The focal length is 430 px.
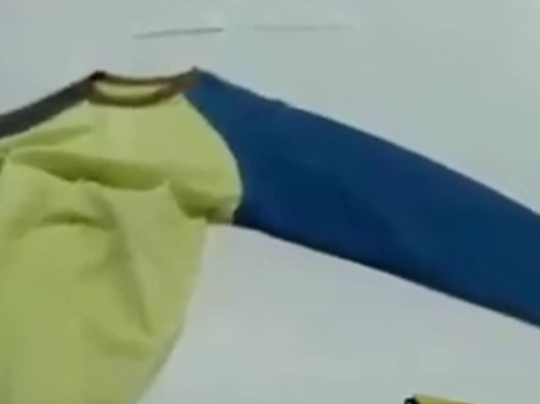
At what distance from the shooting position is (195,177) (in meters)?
0.320

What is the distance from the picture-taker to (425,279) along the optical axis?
25.9 cm

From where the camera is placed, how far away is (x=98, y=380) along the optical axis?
21.7 cm

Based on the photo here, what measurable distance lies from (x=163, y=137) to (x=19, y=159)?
136 mm

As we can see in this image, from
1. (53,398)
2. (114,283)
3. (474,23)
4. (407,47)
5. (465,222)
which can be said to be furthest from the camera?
(474,23)

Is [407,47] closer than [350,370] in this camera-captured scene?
No

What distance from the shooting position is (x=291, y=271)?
0.273 meters

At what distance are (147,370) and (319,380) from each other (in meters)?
0.097

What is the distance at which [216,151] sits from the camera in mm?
354

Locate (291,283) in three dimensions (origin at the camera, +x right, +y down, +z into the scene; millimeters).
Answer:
(14, 50, 266)

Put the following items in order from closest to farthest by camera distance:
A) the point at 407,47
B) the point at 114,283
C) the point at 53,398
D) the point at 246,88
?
1. the point at 53,398
2. the point at 114,283
3. the point at 246,88
4. the point at 407,47

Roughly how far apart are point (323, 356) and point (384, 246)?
0.283 feet

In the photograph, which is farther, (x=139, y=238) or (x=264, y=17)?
(x=264, y=17)

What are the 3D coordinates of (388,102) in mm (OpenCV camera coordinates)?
(118, -94, 398)

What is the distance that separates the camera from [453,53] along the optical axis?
0.469 metres

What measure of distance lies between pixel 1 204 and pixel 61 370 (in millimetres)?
163

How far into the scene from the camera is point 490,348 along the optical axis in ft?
0.731

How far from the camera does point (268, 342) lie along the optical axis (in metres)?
0.238

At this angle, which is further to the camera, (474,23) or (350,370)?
(474,23)

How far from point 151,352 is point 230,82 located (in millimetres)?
305

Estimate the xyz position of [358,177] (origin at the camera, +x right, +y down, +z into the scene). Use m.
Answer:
(0.068, -0.018, 0.324)

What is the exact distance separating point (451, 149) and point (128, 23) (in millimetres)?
521

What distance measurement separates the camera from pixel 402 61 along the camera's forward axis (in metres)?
0.456
